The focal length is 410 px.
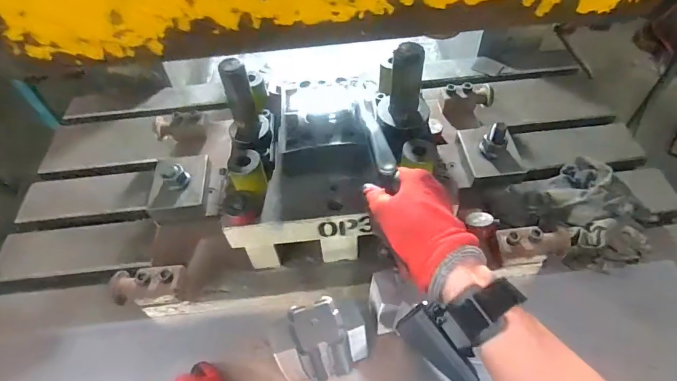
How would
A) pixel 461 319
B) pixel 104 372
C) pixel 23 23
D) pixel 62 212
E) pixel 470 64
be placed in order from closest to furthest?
pixel 23 23
pixel 461 319
pixel 104 372
pixel 62 212
pixel 470 64

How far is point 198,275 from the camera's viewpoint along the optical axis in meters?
0.554

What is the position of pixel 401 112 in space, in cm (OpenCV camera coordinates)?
(8.0, -9.9, 51.6)

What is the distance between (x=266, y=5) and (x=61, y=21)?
7.9 centimetres

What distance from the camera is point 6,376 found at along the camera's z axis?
0.511 m

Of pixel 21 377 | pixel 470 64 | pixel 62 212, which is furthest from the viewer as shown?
pixel 470 64

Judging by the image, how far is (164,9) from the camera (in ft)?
0.520

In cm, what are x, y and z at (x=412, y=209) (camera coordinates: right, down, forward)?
(6.1, 1.6, 33.3)

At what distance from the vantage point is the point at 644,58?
217.5 cm

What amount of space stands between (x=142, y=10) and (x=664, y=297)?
27.65 inches

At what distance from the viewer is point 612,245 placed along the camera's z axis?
0.556 meters

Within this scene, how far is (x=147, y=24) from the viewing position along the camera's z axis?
6.40 inches

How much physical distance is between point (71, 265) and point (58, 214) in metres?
0.114

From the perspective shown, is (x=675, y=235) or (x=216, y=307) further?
(x=675, y=235)

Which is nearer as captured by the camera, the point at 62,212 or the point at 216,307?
the point at 216,307

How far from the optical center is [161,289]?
52.4 cm

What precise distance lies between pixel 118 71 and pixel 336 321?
2.360 feet

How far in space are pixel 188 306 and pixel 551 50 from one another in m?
0.914

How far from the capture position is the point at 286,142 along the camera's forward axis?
505mm

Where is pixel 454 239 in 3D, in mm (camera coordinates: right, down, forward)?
(89, 37, 311)

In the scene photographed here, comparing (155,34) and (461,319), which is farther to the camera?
(461,319)

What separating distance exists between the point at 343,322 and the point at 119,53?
36.3 cm

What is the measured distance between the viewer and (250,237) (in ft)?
1.668
